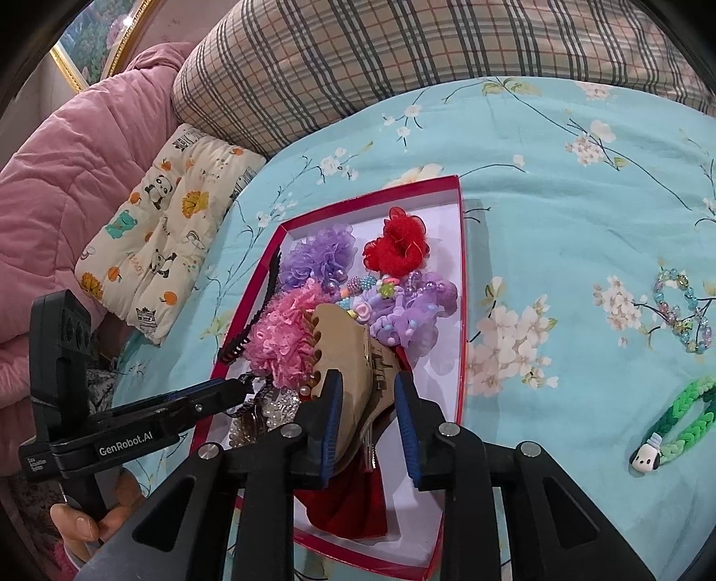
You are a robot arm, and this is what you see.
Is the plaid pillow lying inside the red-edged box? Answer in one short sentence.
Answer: No, the plaid pillow is outside the box.
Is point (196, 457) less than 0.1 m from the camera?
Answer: Yes
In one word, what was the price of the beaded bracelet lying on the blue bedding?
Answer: Unknown
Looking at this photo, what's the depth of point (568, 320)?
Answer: Roughly 0.137 m.
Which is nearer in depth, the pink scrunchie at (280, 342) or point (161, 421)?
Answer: Point (161, 421), by the look of it.
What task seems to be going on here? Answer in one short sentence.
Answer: Someone seems to be using a hand-held gripper to sort hair accessories and jewelry in a box.
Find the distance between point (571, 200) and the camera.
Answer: Its depth is about 0.176 m.
